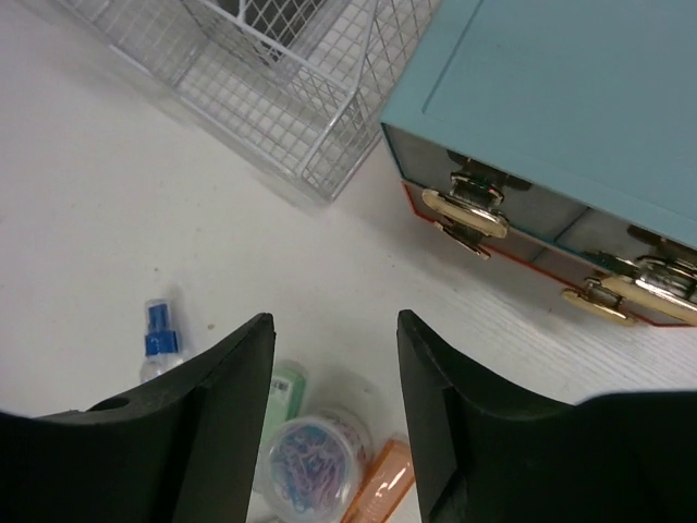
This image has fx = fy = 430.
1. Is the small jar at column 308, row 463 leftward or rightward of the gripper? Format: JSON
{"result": "left"}
